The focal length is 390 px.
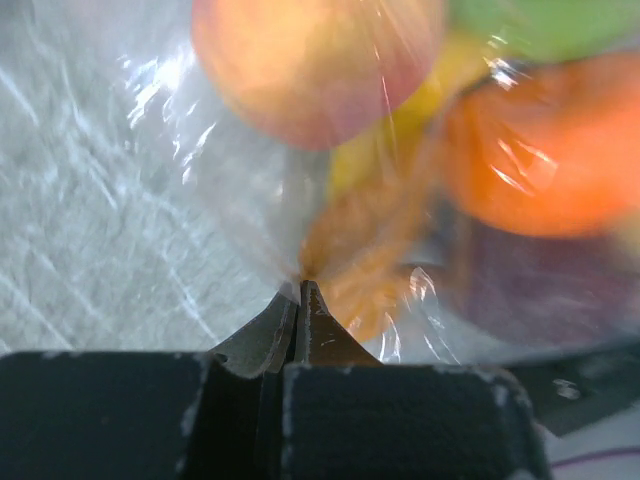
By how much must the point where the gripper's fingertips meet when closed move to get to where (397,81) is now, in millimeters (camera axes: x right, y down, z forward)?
(40, -86, 17)

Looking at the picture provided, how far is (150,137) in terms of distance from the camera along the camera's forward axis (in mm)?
200

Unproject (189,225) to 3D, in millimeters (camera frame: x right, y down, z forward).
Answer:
(-75, -10, 228)

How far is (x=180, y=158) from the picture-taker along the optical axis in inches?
8.12

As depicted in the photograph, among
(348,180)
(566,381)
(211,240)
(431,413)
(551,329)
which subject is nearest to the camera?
(431,413)

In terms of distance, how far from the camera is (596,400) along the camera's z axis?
1.003 ft

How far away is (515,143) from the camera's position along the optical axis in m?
0.16

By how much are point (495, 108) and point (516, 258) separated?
99 millimetres

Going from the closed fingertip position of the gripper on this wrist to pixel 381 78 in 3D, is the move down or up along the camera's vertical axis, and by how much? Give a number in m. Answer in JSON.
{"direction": "up", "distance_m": 0.088}

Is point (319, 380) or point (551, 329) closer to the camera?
point (319, 380)

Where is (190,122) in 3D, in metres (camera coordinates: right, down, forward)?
(-0.064, -0.060, 0.196)

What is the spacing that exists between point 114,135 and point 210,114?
5.2cm

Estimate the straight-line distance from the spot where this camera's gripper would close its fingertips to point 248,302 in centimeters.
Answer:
12.0

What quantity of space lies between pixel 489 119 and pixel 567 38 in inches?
1.84

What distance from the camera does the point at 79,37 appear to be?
175mm

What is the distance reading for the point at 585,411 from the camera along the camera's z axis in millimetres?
313

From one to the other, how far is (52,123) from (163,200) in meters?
0.06

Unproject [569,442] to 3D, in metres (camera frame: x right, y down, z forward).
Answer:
(0.224, 0.179, 0.345)

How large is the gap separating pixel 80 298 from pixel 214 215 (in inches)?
4.59

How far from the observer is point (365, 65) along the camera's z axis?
0.16 m

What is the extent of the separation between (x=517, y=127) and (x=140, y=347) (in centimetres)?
27.4

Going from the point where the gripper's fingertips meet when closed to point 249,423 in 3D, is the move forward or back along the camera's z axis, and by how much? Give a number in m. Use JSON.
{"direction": "back", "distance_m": 0.097}

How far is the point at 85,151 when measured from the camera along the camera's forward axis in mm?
204

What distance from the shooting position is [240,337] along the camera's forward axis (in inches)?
3.52

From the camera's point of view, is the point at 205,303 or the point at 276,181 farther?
the point at 205,303

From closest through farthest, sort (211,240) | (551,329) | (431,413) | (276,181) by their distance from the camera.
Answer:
(431,413) < (276,181) < (211,240) < (551,329)

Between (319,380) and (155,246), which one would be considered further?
(155,246)
